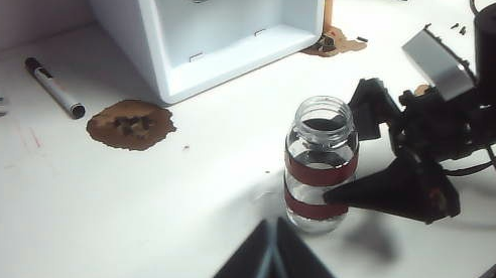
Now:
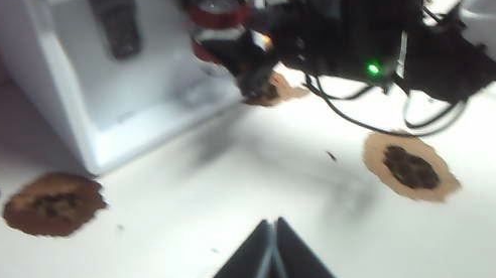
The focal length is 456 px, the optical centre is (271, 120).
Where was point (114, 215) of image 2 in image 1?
[182, 137]
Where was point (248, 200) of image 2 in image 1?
hidden
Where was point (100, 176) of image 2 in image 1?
[171, 105]
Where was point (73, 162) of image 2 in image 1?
[148, 92]
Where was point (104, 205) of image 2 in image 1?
[174, 129]
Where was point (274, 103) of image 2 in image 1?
[331, 54]
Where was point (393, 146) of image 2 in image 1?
hidden
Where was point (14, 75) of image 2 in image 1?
[99, 13]
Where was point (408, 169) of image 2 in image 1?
hidden
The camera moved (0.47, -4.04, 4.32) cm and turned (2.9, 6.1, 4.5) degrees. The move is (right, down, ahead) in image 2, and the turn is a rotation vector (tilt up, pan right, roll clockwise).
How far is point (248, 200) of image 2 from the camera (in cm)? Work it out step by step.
Same point in image 1: hidden, so can't triangulate
Depth by eye: about 48.5 cm
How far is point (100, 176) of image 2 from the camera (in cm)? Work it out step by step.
Same point in image 1: (171, 105)
Lens distortion: small
With the camera's turn undone = (171, 105) rotated by (-2.9, -6.1, -4.5) degrees = (119, 138)
Parallax in y = 138 - 176 = -38 px
Pixels from centre = 138 - 120 = 18 px
Depth = (focal length * move down - pixels from centre * move ahead) / parallax = (456 * (-4.04) - 18 * 4.32) / (-38) = (-1842.24 - 77.76) / (-38) = -1920 / (-38) = 50.5 cm
